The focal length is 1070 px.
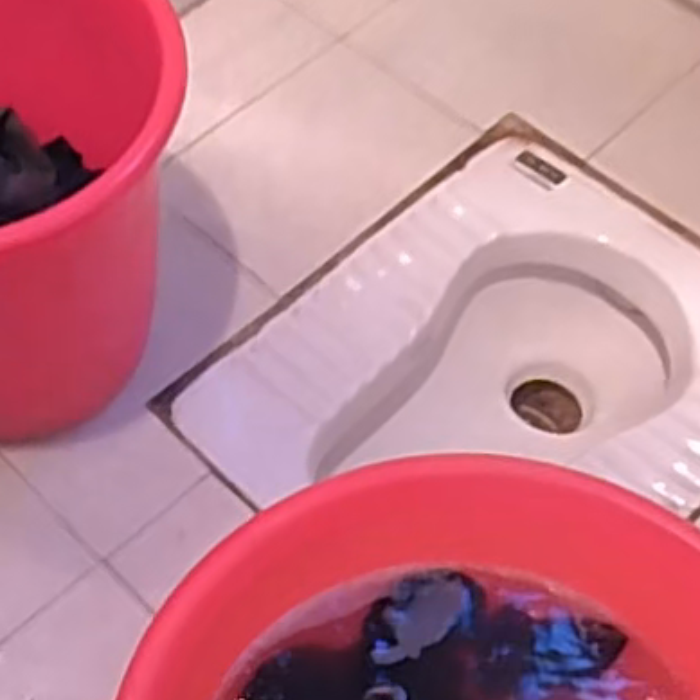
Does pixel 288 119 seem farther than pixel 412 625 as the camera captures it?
Yes

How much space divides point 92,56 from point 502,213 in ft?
1.473

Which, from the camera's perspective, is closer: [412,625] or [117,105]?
[412,625]

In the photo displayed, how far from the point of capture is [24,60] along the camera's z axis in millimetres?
954

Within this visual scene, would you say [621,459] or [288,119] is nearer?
[621,459]

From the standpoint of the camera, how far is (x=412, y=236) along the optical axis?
1142 millimetres

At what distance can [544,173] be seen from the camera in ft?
3.969

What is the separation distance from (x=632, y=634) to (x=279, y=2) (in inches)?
32.91

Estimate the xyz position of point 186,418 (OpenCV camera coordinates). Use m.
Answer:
(-0.153, 0.063, 0.989)

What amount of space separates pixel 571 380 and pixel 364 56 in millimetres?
438

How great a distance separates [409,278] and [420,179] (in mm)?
126

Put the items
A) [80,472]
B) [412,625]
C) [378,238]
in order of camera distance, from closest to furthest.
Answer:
[412,625] < [80,472] < [378,238]

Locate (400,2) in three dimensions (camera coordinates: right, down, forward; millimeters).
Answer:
(55, -406, 1348)

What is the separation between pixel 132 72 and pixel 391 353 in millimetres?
354

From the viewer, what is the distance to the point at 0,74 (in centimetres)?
95.0

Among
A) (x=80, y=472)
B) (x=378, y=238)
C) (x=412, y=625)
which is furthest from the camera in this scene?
(x=378, y=238)

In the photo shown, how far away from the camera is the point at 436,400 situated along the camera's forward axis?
1.204 metres

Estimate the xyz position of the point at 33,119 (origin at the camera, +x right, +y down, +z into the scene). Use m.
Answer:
(-0.289, -0.209, 0.982)

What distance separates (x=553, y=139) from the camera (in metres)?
1.235

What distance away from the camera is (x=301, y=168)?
117.4 centimetres

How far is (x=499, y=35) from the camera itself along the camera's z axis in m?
1.312

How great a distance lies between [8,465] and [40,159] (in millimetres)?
279

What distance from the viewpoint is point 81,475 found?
3.097ft
